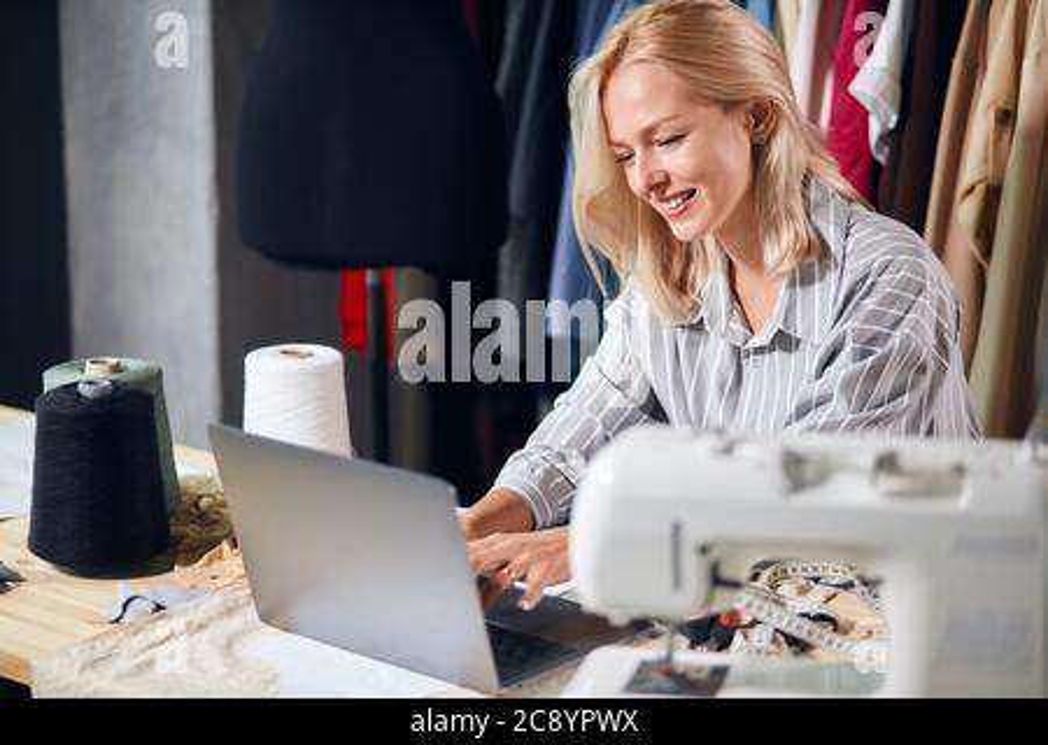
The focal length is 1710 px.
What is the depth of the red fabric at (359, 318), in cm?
347.5
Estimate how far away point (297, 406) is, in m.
2.094
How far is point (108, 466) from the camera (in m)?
1.917
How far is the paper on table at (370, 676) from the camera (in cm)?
163.1
